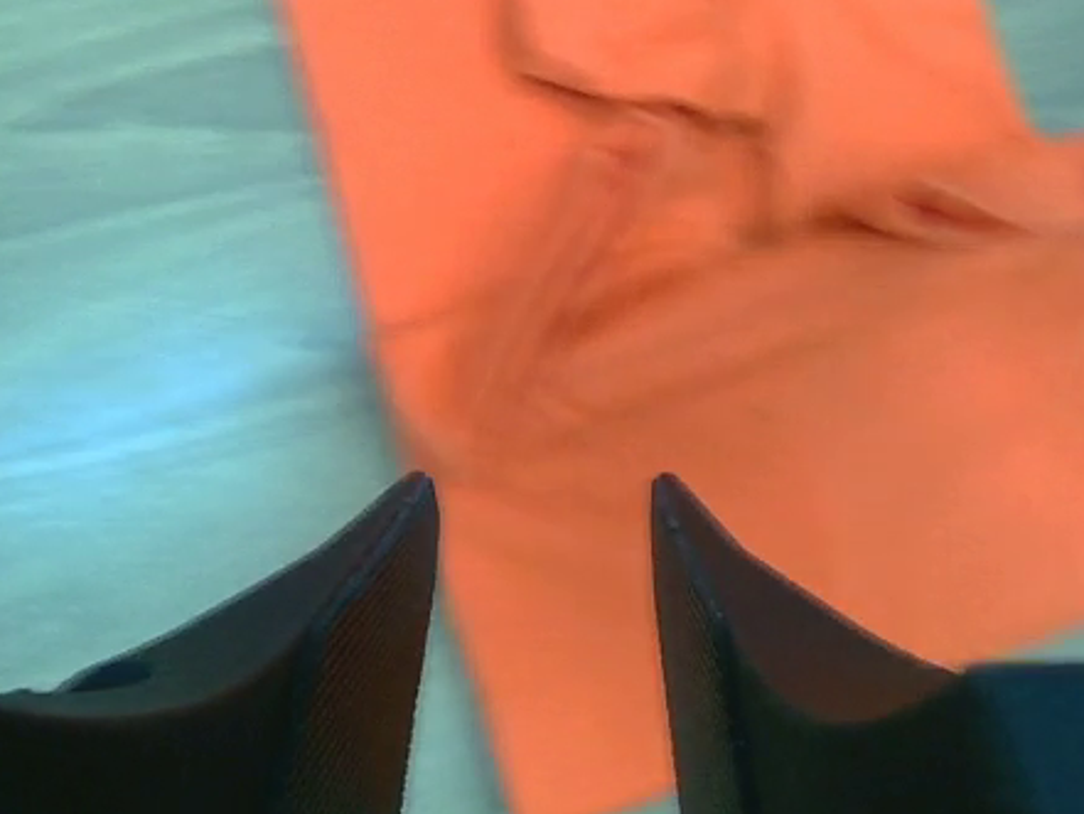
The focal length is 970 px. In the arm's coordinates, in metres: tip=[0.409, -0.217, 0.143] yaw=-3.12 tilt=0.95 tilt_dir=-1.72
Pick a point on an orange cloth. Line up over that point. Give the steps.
Orange cloth: at (706, 202)
Going straight down, the gripper lands at: (459, 466)
Error right in the image ≈ 0.073 m
Error up in the image ≈ 0.076 m
Image right, in the arm's axes = (cos(yaw), sin(yaw)) = (cos(-3.12), sin(-3.12)) = (-1.000, -0.022)
Image up, in the arm's axes = (-sin(yaw), cos(yaw)) = (0.022, -1.000)
Move = error right × image right + error up × image up = 0.073 × (-1.000, -0.022) + 0.076 × (0.022, -1.000) = (-0.071, -0.078) m
Target = tip + move = (0.409, -0.217) + (-0.071, -0.078) = (0.338, -0.295) m
Distance to move = √((-0.071)² + (-0.078)²) = 0.105 m
Already lined up (within 0.02 m)? 0.105 ≥ 0.02, so no
